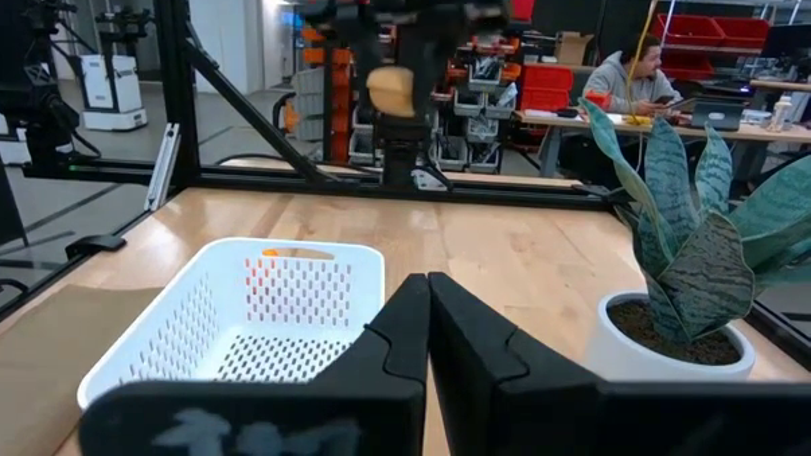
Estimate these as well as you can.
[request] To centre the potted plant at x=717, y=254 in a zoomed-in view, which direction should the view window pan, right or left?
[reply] right
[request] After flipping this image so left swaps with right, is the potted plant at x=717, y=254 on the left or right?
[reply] left
